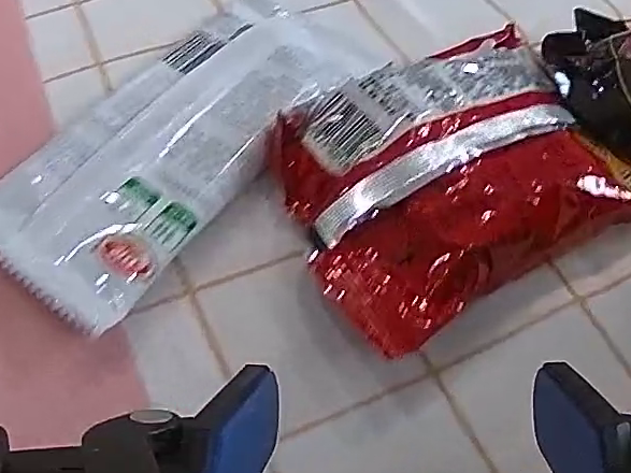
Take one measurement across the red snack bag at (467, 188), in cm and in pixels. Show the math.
Physical size ~ 7.0 cm
Edge pixels: (400, 66), (516, 276)
Size in the image = sqrt((516 - 400)**2 + (276 - 66)**2) = 240 px
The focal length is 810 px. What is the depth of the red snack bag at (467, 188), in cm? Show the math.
Distance from the camera = focal length * physical size / size in the image = 810 * 7.0 / 240 = 23.6 cm
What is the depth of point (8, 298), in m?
0.204
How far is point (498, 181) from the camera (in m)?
0.220
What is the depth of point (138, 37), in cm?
27.4
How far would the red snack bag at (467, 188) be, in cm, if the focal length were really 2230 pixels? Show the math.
Distance from the camera = focal length * physical size / size in the image = 2230 * 7.0 / 240 = 65.0 cm
